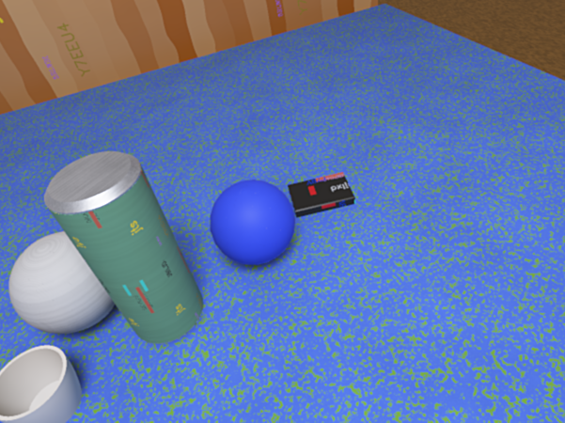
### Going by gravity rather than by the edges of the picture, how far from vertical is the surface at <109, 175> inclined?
90°

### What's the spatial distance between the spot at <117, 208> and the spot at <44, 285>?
9.9 cm

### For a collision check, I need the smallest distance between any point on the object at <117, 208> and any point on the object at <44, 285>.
0.5 cm

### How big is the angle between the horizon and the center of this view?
42°

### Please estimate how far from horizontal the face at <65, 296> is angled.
64°

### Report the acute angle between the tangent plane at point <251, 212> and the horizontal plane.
37°

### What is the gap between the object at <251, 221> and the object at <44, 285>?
7.1 cm

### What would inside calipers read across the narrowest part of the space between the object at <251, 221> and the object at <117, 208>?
2.7 cm

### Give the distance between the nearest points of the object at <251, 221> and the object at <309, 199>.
1.9 cm

